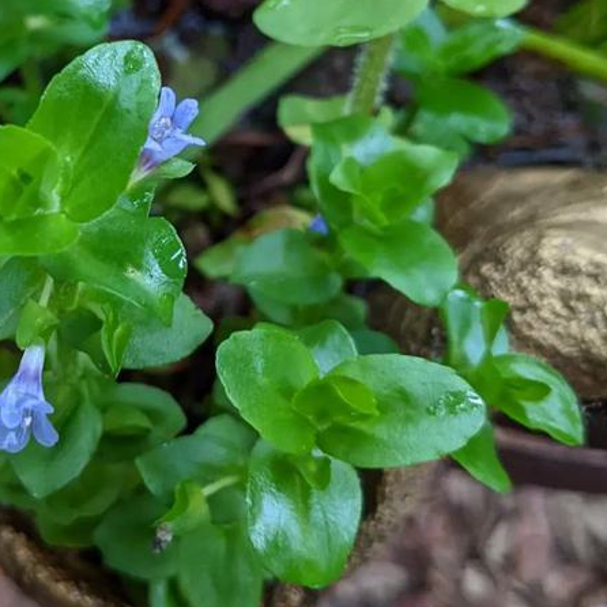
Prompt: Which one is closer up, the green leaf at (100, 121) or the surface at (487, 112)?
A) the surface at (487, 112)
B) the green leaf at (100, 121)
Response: B

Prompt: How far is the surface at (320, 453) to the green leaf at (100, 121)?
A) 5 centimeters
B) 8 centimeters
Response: A

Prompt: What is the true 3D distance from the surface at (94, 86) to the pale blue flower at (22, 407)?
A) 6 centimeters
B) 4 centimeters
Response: B

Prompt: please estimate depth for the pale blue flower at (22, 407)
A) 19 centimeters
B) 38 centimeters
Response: A

